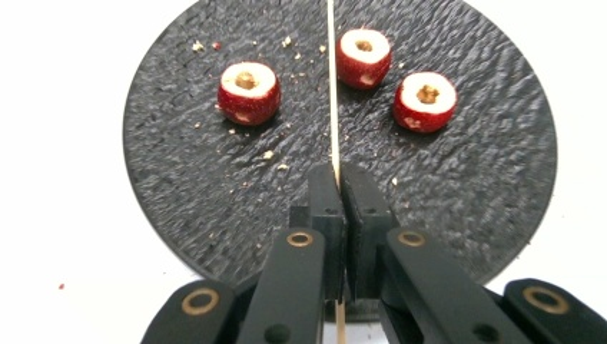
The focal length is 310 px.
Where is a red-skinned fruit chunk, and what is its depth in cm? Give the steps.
Position in the image: (249, 85)
Edge pixels: (249, 62), (249, 125)
Size in the image = 125 − 62 = 63 px
True size ≈ 3.2 cm
Depth = focal length × true size / size in the image = 310 × 3.2 / 63 = 15.7 cm
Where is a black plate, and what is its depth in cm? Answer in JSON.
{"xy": [473, 171], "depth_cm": 14.5}
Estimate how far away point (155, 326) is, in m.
0.052
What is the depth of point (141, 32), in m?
0.203
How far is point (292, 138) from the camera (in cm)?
15.8
